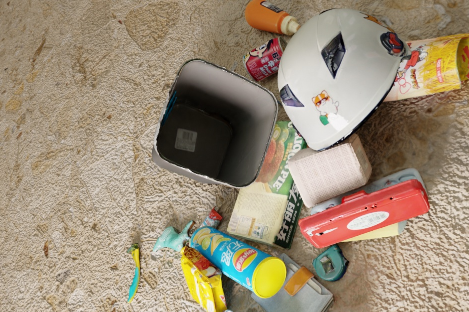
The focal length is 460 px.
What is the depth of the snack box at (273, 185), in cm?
87.5
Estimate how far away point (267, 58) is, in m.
0.965
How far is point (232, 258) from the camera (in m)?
0.801
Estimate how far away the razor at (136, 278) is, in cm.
101.7
